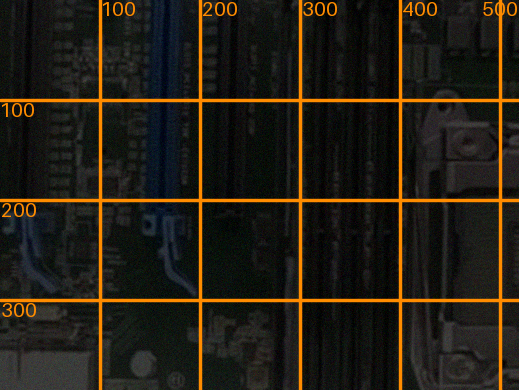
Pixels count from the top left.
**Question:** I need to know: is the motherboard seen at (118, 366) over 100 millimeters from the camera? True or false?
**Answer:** True.

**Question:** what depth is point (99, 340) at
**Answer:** 228 millimeters.

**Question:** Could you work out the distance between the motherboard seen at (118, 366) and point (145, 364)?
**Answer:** My estimate is 8 millimeters.

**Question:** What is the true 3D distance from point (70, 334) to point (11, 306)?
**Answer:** approx 20 millimeters

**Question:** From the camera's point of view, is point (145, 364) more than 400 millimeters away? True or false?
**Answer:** False.

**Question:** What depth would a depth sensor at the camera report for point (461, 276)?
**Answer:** Its depth is about 229 millimeters.

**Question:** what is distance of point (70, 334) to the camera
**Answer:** Estimated at 227 millimeters.

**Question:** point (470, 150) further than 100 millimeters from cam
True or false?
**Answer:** True.

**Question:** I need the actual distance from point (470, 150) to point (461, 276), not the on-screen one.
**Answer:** It comes to 39 millimeters.

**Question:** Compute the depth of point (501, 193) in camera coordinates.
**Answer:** The depth is 229 millimeters.

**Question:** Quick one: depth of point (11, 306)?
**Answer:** It's about 228 millimeters away.

